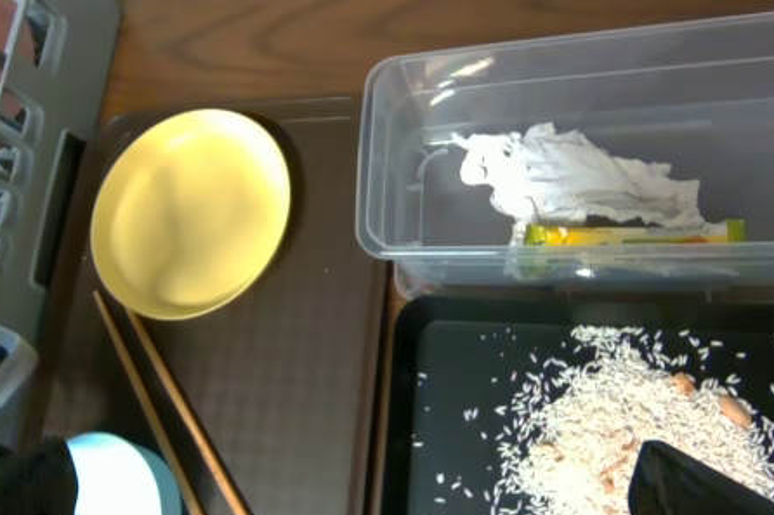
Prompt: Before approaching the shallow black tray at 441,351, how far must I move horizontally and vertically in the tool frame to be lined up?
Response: right: 2.6 inches, then down: 5.4 inches

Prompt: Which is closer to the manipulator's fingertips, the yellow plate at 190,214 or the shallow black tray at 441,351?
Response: shallow black tray

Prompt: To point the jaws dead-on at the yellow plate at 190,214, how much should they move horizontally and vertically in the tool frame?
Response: left: 5.4 inches, then down: 3.0 inches

